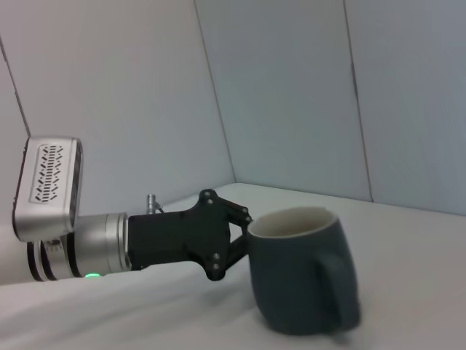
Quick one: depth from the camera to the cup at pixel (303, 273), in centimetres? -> 36 cm.
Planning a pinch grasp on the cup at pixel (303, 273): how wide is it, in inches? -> 3 in.
